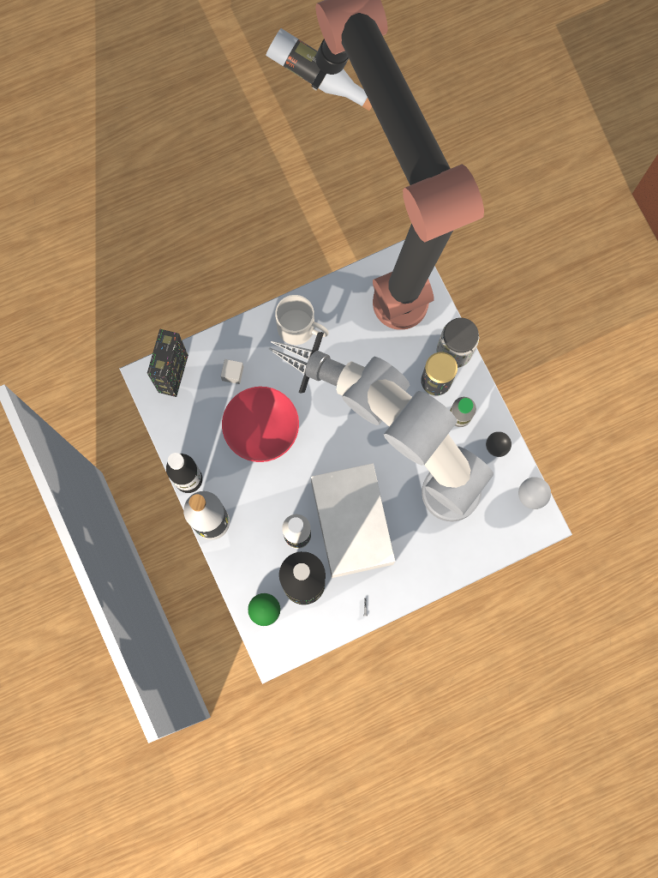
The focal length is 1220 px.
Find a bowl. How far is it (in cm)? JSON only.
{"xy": [260, 423], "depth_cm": 258.8}
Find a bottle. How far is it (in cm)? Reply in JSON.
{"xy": [296, 531], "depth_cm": 236.9}
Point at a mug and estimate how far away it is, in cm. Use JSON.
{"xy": [296, 320], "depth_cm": 263.1}
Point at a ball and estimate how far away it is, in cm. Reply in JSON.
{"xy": [264, 609], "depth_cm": 245.2}
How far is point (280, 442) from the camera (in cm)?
257.4
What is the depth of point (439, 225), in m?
1.91
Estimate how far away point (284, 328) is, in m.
2.53
